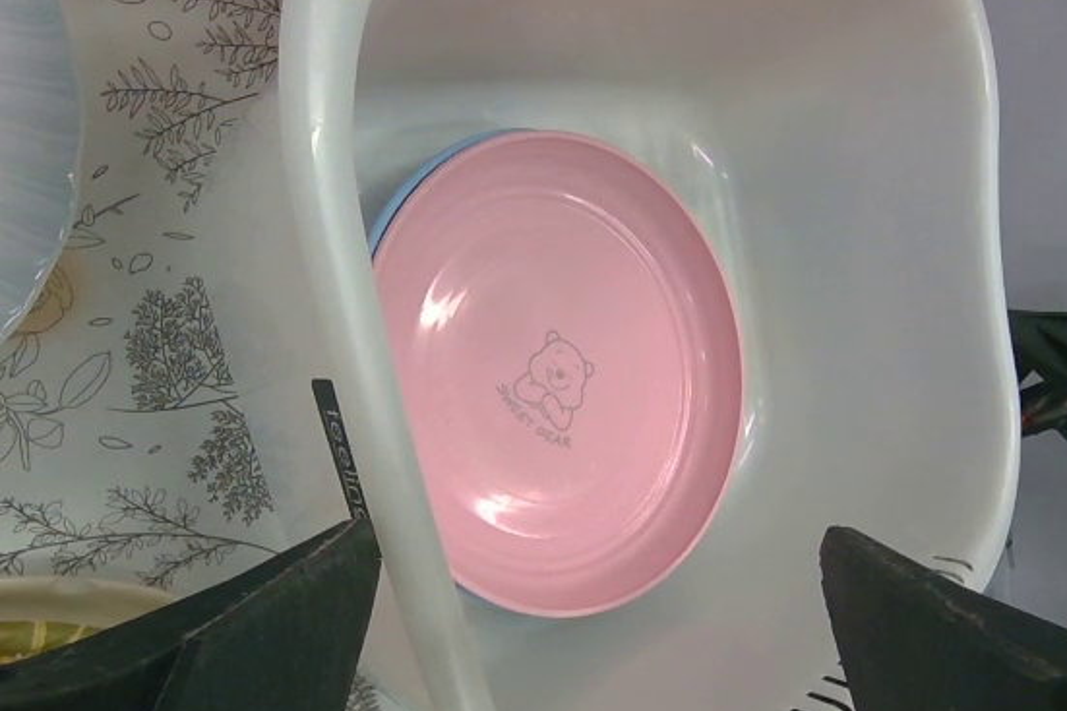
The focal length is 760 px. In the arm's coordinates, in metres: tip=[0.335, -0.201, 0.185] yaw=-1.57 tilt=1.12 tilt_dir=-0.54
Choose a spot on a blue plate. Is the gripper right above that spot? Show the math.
Blue plate: pixel (388, 210)
Where the gripper would land: (259, 501)
Offset right in the image ≈ 0.031 m
Offset up in the image ≈ 0.102 m
Image right, in the arm's axes = (cos(yaw), sin(yaw)) = (cos(-1.57), sin(-1.57)) = (0.001, -1.000)
Image up, in the arm's axes = (-sin(yaw), cos(yaw)) = (1.000, 0.001)
Move = offset right · image right + offset up · image up = 0.031 · (0.001, -1.000) + 0.102 · (1.000, 0.001) = (0.102, -0.031) m
Goal = tip + move = (0.335, -0.201) + (0.102, -0.031) = (0.437, -0.232) m
Distance to move = √(0.102² + (-0.031)²) = 0.107 m
Lined up (within 0.02 m)? 0.107 ≥ 0.02, so no
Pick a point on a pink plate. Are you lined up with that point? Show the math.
Pink plate: pixel (558, 374)
Where the gripper would land: (259, 501)
Offset right in the image ≈ 0.120 m
Offset up in the image ≈ 0.051 m
Image right, in the arm's axes = (cos(yaw), sin(yaw)) = (cos(-1.57), sin(-1.57)) = (0.001, -1.000)
Image up, in the arm's axes = (-sin(yaw), cos(yaw)) = (1.000, 0.001)
Move = offset right · image right + offset up · image up = 0.120 · (0.001, -1.000) + 0.051 · (1.000, 0.001) = (0.051, -0.120) m
Goal = tip + move = (0.335, -0.201) + (0.051, -0.120) = (0.386, -0.321) m
Distance to move = √(0.051² + (-0.120)²) = 0.130 m
Lined up (within 0.02 m)? 0.130 ≥ 0.02, so no
